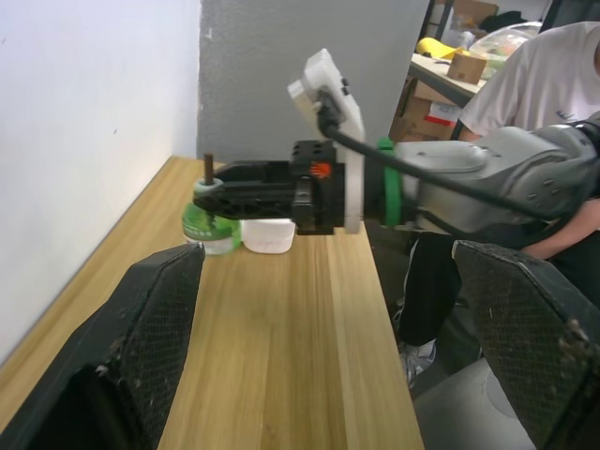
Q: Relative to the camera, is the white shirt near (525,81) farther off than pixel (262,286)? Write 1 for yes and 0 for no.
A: 1
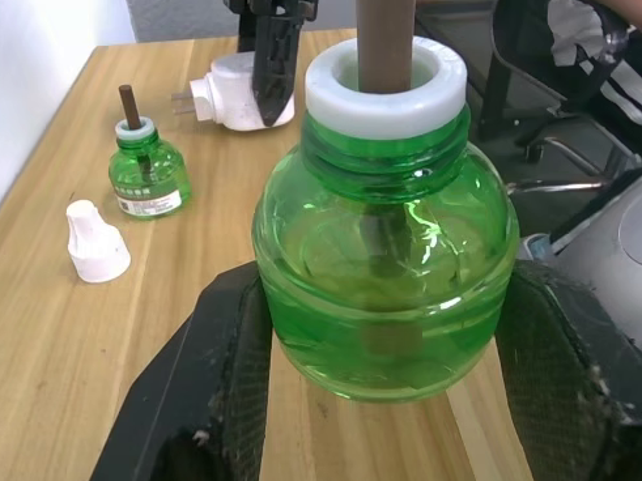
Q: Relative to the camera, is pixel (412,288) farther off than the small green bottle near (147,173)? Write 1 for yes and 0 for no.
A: 0
